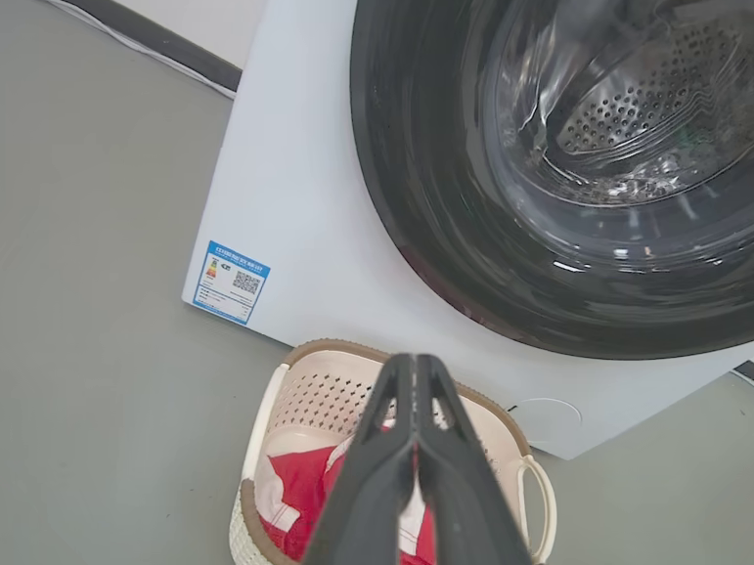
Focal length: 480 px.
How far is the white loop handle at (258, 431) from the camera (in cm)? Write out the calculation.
Physical span ≈ 10.5 cm
Edge pixels: (244, 478), (281, 363)
Span in the image = √((281 - 244)² + (478 - 363)²) = 121 px
Depth = focal length × physical span / span in the image = 480 × 10.5 / 121 = 41.7 cm
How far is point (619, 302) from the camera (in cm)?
47.3
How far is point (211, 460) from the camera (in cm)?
50.7
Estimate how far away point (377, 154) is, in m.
0.388
